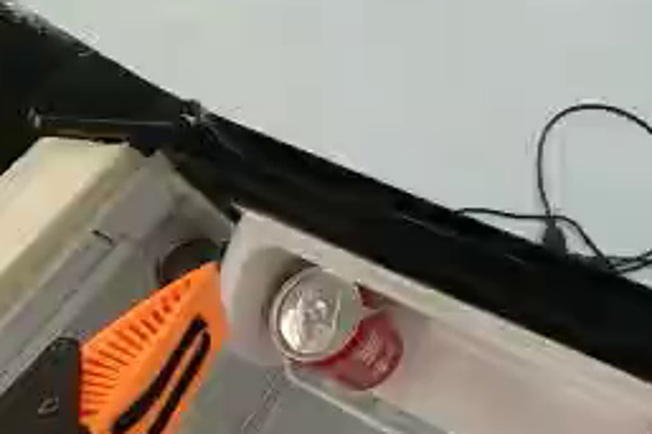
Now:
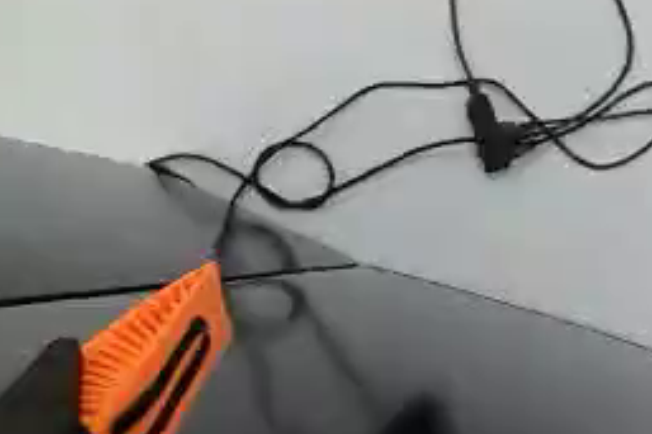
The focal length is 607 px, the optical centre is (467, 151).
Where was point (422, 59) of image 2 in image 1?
[510, 194]
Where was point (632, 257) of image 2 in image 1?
out of view
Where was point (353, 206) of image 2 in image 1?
hidden
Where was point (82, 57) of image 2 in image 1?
hidden
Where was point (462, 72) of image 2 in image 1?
[543, 209]
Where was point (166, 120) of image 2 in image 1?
hidden
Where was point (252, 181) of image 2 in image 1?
hidden
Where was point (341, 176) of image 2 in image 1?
hidden
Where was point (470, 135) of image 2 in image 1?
hidden
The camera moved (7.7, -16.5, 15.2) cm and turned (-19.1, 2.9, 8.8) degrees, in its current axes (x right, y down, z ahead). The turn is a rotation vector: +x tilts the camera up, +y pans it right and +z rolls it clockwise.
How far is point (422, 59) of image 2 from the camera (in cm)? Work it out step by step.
In image 1: (510, 194)
Lens distortion: small
Without the rotation = (510, 194) rotated by (19.1, -2.9, -8.8) degrees = (470, -16)
Parallax in y = -16 - 59 = -75 px
Pixels from centre = -16 - 151 = -167 px
Depth = (focal length * move down - pixels from centre * move ahead) / parallax = (607 * (-16.5) - (-167) * 15.2) / (-75) = (-10015.5 - (-2538.4)) / (-75) = -7477.1 / (-75) = 99.7 cm
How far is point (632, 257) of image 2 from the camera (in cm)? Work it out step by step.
In image 1: out of view, so can't triangulate
Depth by eye ~ 90.4 cm
